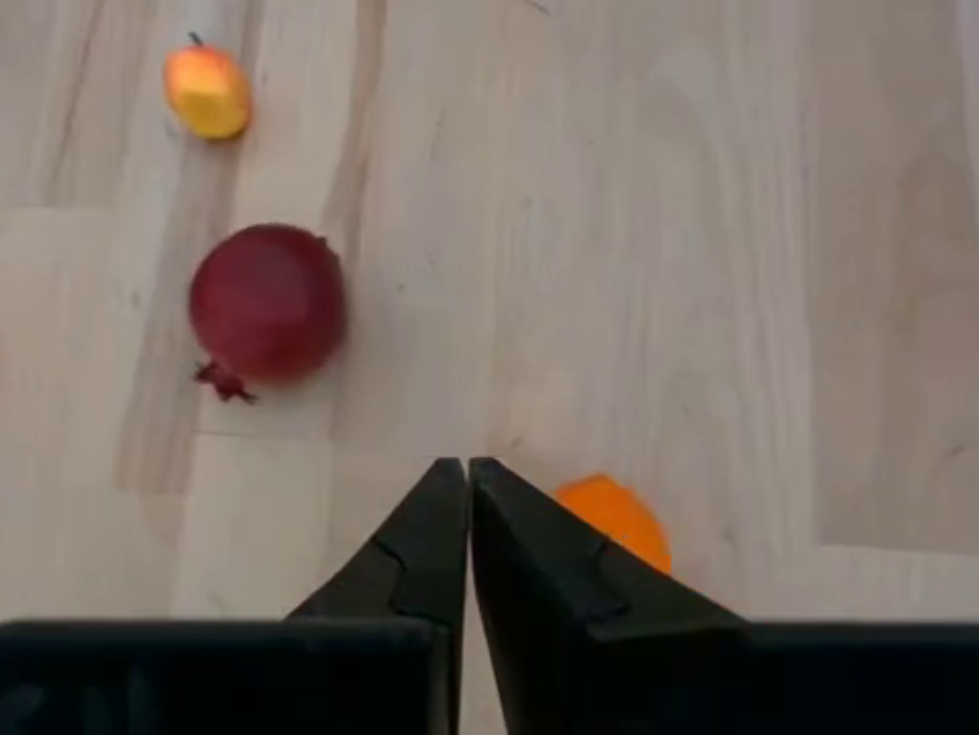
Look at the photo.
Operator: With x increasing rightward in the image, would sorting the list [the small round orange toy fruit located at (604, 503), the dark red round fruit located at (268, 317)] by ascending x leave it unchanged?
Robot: no
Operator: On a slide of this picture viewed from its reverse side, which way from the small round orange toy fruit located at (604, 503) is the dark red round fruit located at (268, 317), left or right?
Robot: right
